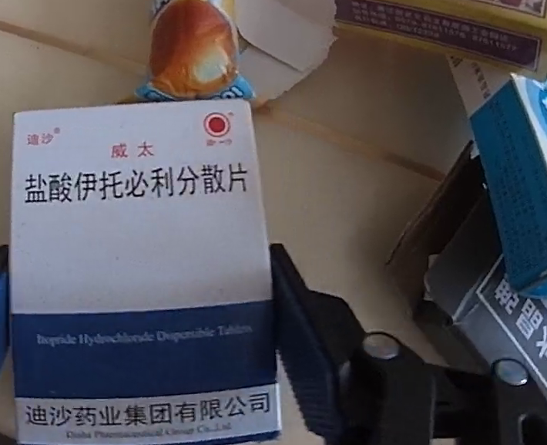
* **the white medicine box at 140,260 depth from viewpoint:** 10 centimeters.
* **greater camera distance (the point at 329,146, the point at 225,420):** The point at 329,146.
* **the point at 289,97 distance to camera:** 14 centimeters.
* **distance from the white medicine box at 140,260 to the point at 29,229:** 3 centimeters.
* **lens-to-point at 423,33 distance:** 12 centimeters.
* **viewer distance to the point at 438,278:** 12 centimeters.
* **d_depth(the point at 72,52, the point at 29,229):** 3 centimeters.
* **estimated 3D distance, the point at 289,97 to the point at 329,146:** 2 centimeters.
